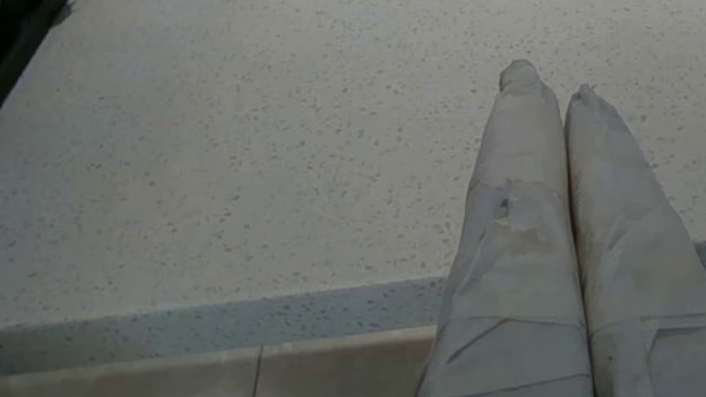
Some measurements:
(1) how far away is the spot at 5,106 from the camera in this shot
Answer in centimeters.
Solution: approximately 44.6 cm
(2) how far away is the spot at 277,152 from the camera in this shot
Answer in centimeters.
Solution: approximately 37.7 cm
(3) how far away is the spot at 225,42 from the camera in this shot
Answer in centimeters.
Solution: approximately 45.4 cm
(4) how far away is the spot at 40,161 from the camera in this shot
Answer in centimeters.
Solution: approximately 40.6 cm
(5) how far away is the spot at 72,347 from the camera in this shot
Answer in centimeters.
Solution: approximately 34.8 cm
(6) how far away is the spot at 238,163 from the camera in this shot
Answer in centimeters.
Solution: approximately 37.6 cm
